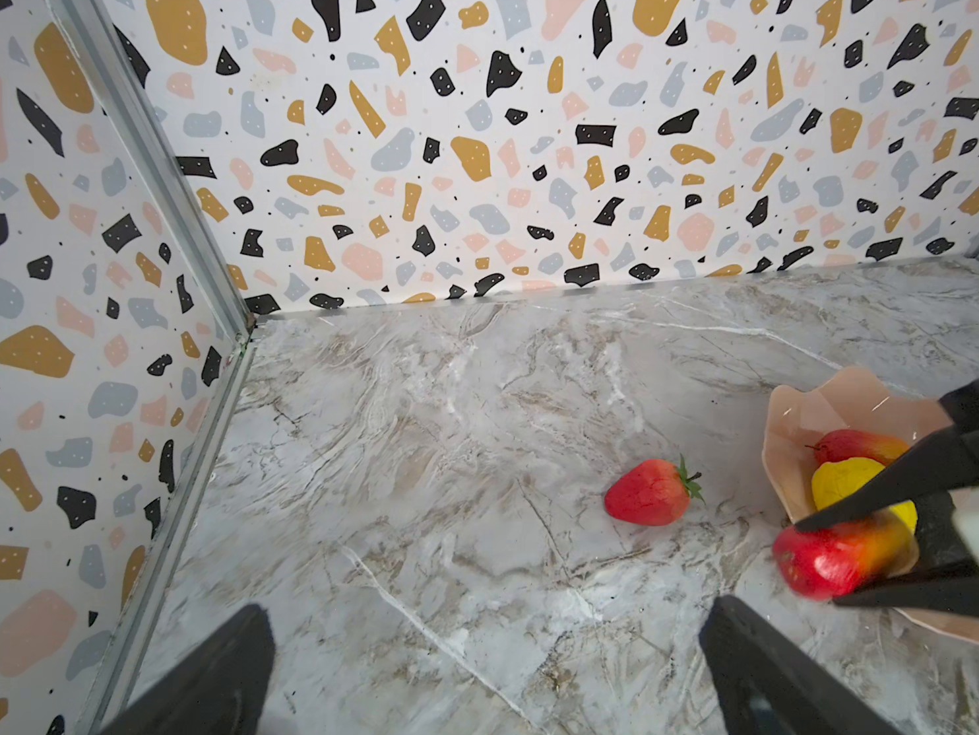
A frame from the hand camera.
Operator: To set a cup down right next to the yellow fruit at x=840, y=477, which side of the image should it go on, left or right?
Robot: right
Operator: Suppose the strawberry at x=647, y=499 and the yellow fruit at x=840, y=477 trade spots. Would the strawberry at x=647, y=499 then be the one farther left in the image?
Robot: no
